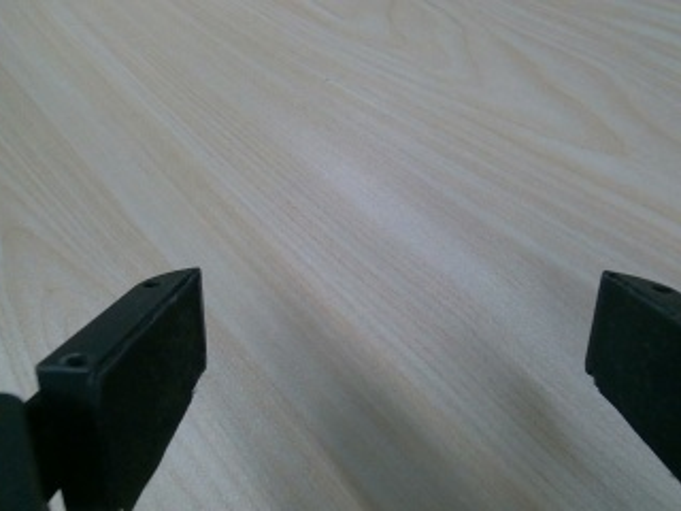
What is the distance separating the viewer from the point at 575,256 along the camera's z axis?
0.14m

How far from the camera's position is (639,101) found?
157 mm

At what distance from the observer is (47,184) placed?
0.607 feet

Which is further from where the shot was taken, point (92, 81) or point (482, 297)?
point (92, 81)

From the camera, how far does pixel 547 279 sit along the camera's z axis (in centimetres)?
13.4

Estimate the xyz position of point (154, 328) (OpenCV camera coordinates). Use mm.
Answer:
(-31, 12, 77)

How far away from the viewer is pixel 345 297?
0.14 m

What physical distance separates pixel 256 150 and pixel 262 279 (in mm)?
54

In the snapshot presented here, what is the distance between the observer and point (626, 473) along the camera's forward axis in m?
0.11

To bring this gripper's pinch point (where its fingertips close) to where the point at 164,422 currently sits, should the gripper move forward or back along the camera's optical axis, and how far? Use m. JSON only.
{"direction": "back", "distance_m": 0.031}

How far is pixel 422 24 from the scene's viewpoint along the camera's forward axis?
0.19 m

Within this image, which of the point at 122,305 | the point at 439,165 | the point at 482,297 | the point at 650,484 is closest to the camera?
the point at 122,305

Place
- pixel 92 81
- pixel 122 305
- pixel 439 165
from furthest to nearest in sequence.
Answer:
pixel 92 81 > pixel 439 165 > pixel 122 305

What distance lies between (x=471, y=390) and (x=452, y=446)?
0.60 inches

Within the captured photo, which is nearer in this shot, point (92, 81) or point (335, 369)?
point (335, 369)

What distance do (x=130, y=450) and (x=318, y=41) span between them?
17.7cm

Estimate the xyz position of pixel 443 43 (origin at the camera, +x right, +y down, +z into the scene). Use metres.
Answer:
(0.042, -0.085, 0.184)

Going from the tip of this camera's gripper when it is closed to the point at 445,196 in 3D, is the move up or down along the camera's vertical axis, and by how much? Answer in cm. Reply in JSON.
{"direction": "up", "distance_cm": 2.8}

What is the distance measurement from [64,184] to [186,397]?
0.13 metres

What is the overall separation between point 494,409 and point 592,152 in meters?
0.09

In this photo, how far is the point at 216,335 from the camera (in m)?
0.14

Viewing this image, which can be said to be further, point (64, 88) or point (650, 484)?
point (64, 88)

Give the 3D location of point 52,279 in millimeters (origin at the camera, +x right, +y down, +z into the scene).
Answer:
(-101, 9, 163)

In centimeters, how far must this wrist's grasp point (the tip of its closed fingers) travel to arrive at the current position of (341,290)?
3.3

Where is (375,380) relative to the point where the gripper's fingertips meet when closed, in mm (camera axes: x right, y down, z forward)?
(-1, 26, 17)

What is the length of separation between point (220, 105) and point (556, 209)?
0.13 metres

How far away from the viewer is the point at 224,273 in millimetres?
152
